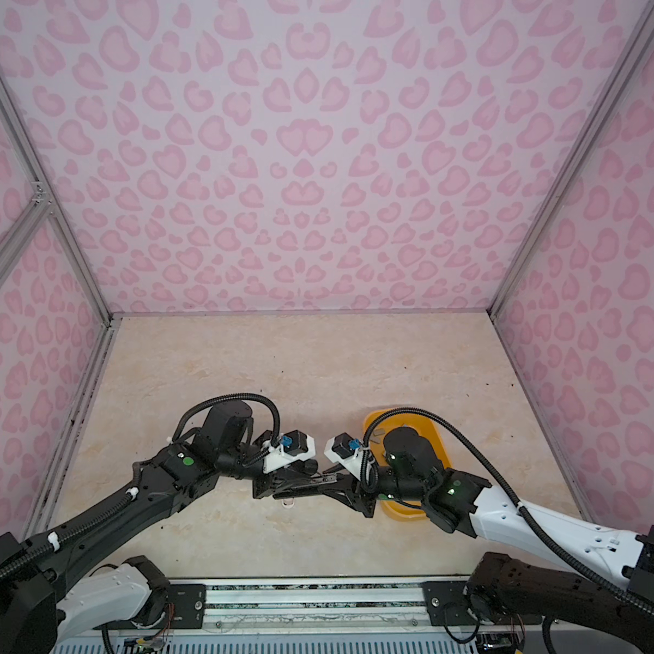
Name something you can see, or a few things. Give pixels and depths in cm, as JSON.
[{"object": "aluminium base rail", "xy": [266, 617], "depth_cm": 74.1}]
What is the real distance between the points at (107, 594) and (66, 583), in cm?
15.3
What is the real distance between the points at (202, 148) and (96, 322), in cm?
62.9
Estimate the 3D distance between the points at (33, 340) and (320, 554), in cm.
78.7
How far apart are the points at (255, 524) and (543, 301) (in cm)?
91.2
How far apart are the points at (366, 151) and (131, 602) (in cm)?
96.9
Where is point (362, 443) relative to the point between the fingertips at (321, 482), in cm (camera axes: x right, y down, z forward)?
5.6, -9.8, -10.5
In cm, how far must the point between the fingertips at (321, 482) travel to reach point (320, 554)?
16.1
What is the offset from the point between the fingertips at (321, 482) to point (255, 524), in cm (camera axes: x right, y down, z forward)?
-12.9, 11.1, 7.5
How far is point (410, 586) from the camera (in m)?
0.780
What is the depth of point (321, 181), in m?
0.967
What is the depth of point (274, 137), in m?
0.894
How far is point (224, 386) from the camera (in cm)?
107.5
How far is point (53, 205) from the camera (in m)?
0.957
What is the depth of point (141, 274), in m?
1.163
